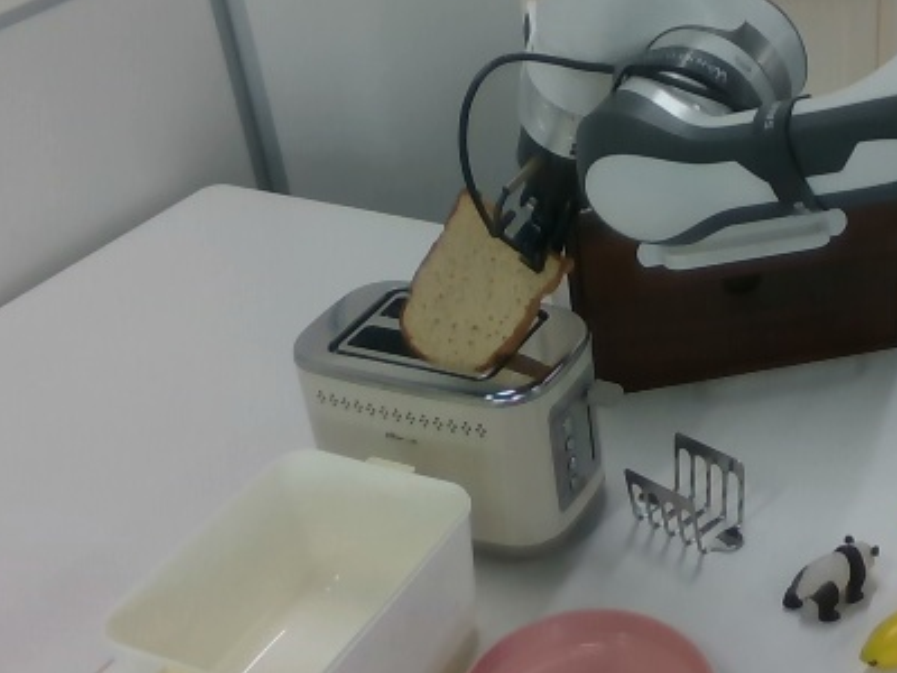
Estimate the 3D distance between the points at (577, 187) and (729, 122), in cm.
24.0
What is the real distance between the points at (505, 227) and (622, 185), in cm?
23.4
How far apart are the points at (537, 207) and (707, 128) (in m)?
0.262
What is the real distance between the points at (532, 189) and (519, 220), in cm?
2.8
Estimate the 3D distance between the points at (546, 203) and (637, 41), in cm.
18.9
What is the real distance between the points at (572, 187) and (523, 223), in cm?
5.3
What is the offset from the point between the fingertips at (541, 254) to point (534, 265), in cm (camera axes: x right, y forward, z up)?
-0.5, -2.1, -1.1
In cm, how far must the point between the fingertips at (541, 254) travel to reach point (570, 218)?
5.5
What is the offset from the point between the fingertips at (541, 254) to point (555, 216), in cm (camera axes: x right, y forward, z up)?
1.4, -8.6, 2.3
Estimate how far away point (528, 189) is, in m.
1.008
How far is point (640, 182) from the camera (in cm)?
79.3
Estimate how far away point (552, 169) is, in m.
0.975
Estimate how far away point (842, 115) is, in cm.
72.4
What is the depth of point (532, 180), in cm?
99.8
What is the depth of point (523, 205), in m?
1.019
